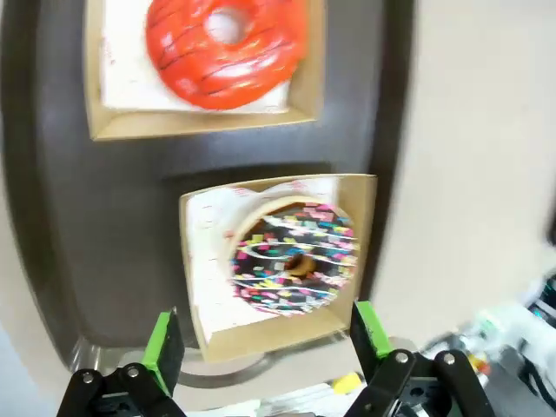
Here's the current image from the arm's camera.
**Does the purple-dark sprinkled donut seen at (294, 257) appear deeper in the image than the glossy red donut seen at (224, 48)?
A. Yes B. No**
A.

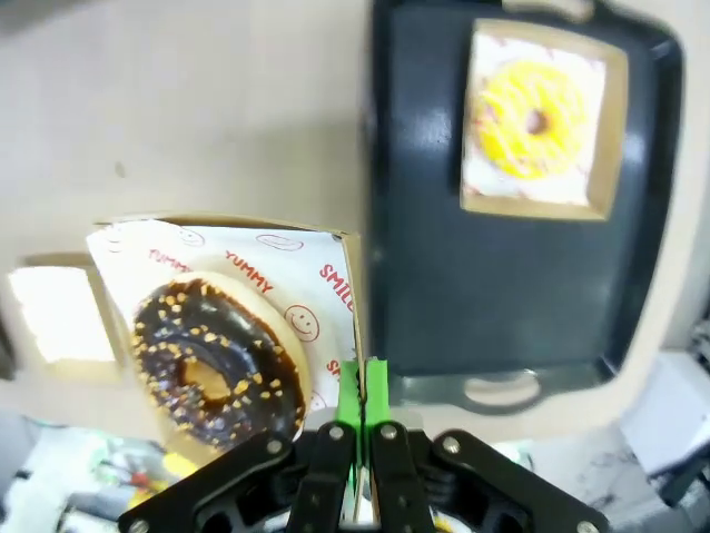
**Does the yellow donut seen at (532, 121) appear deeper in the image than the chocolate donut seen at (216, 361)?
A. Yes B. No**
A.

